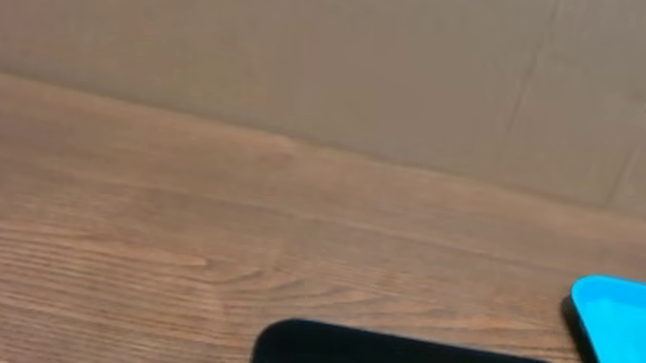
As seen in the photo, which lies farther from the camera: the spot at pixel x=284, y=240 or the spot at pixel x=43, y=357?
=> spot at pixel x=284, y=240
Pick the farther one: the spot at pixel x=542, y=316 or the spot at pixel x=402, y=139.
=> spot at pixel x=402, y=139
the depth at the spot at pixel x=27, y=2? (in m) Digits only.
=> 0.606
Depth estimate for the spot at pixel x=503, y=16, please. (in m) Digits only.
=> 0.555
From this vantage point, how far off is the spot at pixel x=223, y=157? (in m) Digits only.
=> 0.549
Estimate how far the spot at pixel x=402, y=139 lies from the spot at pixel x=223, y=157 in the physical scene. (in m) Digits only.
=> 0.200
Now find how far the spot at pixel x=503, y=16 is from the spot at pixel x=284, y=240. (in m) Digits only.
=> 0.324
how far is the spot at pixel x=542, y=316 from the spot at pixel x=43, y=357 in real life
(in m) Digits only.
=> 0.339
